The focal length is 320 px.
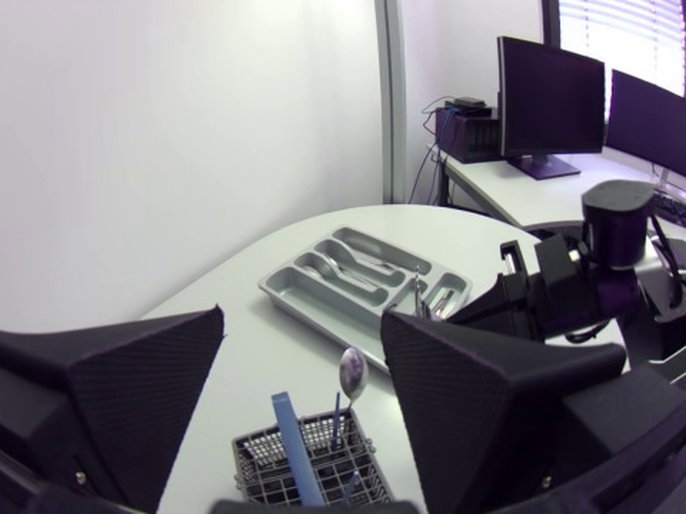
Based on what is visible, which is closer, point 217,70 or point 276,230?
point 217,70

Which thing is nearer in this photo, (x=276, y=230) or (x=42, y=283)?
(x=42, y=283)

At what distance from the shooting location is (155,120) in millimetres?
544

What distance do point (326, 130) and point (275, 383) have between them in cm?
79.6

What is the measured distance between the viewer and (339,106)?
101.0 centimetres

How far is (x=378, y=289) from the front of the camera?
2.111 ft

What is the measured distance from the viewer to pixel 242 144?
75.6 cm

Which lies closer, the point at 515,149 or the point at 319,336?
the point at 319,336

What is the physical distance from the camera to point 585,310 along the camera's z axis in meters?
0.212

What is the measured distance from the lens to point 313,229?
918 millimetres

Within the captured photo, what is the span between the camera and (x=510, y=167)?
1.243 meters

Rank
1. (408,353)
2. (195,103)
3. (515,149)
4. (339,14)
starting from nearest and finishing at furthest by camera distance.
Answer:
(408,353), (195,103), (339,14), (515,149)

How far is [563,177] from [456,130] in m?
0.534

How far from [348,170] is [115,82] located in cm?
86.2

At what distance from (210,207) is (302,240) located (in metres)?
0.262

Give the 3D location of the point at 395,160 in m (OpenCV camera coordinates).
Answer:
(0.163, -0.291, 0.950)

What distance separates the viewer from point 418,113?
1.415 m

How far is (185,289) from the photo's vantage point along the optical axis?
2.374ft

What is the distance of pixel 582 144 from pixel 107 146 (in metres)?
1.686

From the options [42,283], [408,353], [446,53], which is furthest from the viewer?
[446,53]

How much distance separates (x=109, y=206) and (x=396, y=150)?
785 millimetres

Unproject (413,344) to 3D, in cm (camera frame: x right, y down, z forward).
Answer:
(2.0, 2.4, 8.6)

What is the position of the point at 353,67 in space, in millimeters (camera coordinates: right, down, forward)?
(50, -667, 1008)
